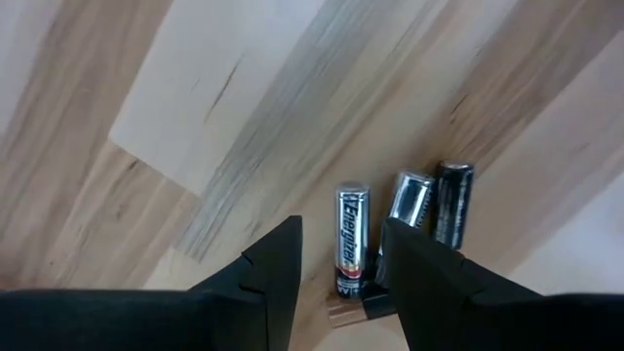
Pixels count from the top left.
Measure how far the spot at pixel <421, 121> and the spot at pixel <288, 269> are from each other. Measure in centimetres.
It's about 7.9 centimeters.
Which object has the greater depth, the spot at pixel <447, 263> or the spot at pixel <196, 200>?
My answer is the spot at pixel <196, 200>.
which is deeper the spot at pixel <32, 194> or the spot at pixel <288, 269>
The spot at pixel <32, 194> is the more distant one.
